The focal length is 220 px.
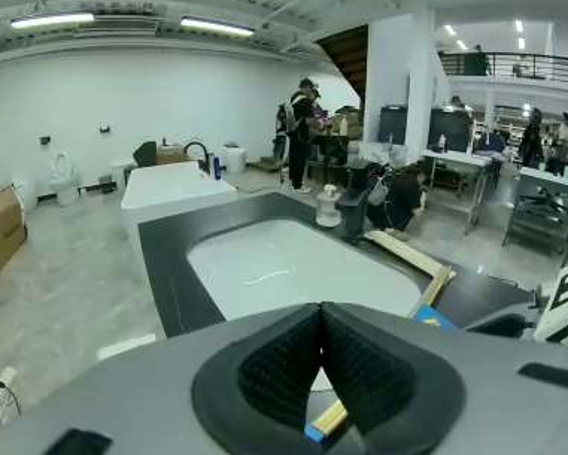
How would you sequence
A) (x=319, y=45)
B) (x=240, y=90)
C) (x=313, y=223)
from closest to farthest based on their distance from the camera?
(x=313, y=223)
(x=319, y=45)
(x=240, y=90)

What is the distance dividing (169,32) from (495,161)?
225.86 inches

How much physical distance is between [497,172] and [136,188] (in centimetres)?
425.8

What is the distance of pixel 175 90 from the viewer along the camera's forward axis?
11.913 ft

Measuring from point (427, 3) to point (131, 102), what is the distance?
4.800 m

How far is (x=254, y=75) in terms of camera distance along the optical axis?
13.855 feet

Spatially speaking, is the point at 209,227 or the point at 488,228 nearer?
the point at 209,227

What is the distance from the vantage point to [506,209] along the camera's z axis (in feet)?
5.906

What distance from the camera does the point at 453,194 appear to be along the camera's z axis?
221.6 cm

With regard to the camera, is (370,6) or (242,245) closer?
(242,245)

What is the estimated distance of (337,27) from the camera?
2.647 meters

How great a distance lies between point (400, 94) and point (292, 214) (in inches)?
140.34

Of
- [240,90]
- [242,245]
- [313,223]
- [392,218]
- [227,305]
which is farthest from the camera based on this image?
[240,90]

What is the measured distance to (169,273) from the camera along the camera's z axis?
0.416 meters

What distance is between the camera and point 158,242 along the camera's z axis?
20.37 inches

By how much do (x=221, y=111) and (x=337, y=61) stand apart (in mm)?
2604

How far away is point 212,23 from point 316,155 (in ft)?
8.754

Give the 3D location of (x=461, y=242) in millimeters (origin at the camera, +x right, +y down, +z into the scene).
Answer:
(1705, 194, 1793)

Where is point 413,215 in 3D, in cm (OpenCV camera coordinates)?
(118.7, -8.9, 185.4)

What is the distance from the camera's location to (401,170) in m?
1.771

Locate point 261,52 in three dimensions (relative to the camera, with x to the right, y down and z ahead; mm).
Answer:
(-562, -3483, 3770)

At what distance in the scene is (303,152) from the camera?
305.0 cm

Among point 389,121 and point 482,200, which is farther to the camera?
point 389,121
